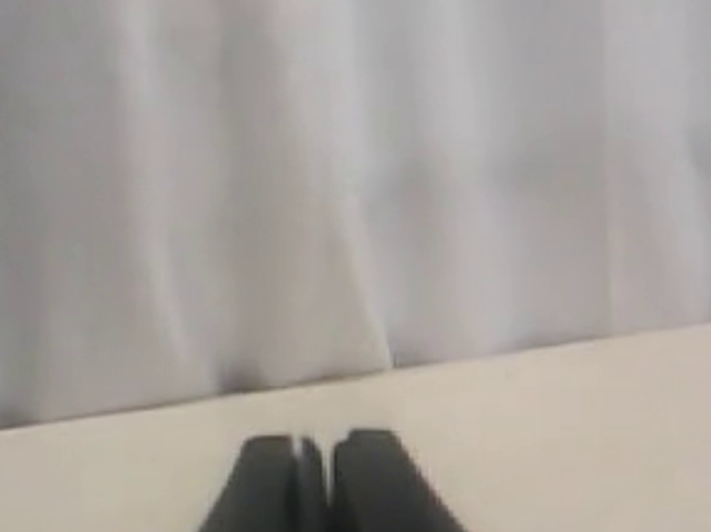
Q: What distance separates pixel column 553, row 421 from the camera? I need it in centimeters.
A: 63.5 centimeters
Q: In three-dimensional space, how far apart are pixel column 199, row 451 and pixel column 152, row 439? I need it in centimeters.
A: 3.7 centimeters
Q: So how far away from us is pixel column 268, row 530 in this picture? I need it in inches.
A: 3.7 inches
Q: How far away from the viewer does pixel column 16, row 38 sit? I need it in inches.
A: 24.6 inches
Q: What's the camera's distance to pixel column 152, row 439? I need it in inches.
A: 26.4 inches
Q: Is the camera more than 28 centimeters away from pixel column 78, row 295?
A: yes
